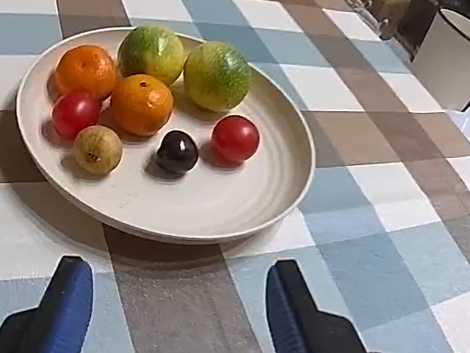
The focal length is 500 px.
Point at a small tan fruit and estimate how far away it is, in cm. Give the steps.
Position in the image: (97, 148)
Opposite edges: (81, 132), (115, 167)
Size in the image = √((115 − 81)² + (167 − 132)²) = 49 px
Real size ≈ 2.9 cm
Depth = focal length × real size ÷ size in the image = 500 × 2.9 ÷ 49 = 29.6 cm
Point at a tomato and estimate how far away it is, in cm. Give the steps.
Position in the image: (75, 112)
Opposite edges: (54, 127), (93, 99)
Size in the image = √((93 − 54)² + (127 − 99)²) = 48 px
Real size ≈ 3.0 cm
Depth = focal length × real size ÷ size in the image = 500 × 3.0 ÷ 48 = 31.2 cm
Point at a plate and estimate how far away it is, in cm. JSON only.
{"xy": [218, 202], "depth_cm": 31.2}
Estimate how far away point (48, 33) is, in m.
0.406
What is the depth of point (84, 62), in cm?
32.7
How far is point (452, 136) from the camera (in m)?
0.461
